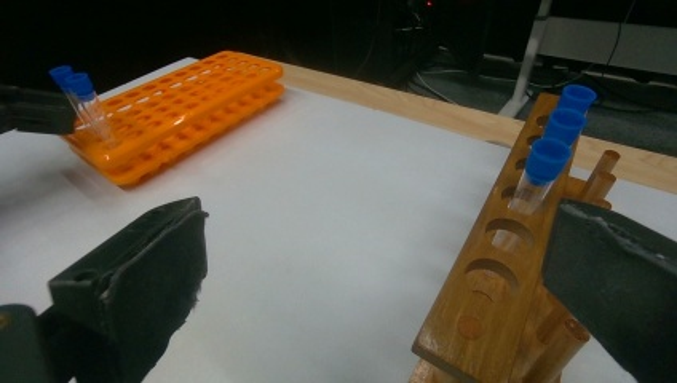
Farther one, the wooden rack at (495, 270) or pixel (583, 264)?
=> wooden rack at (495, 270)
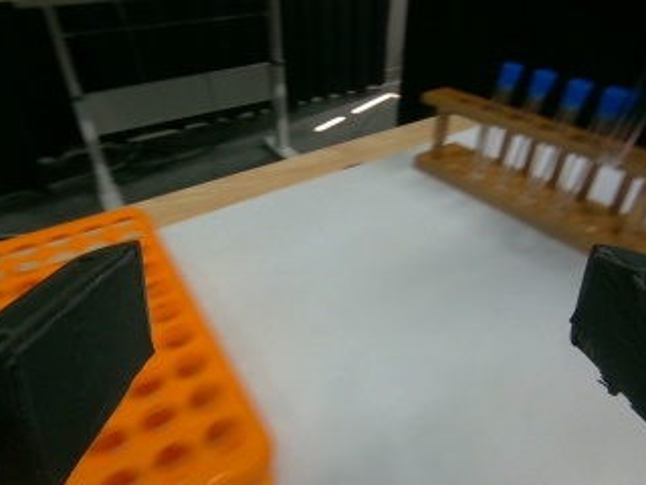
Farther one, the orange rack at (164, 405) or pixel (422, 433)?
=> pixel (422, 433)
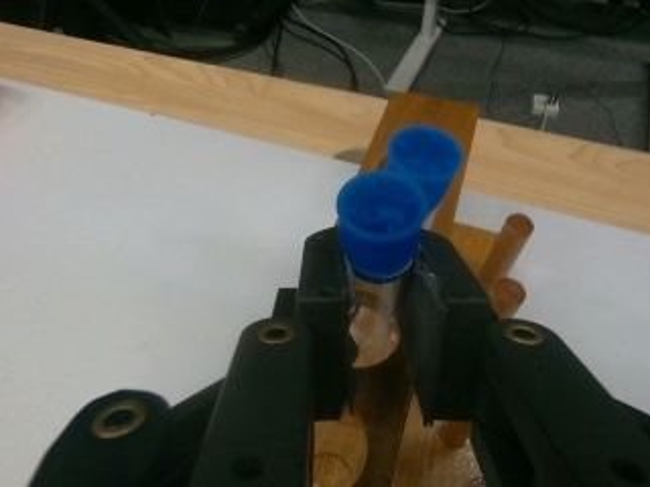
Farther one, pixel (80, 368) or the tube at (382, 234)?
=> pixel (80, 368)
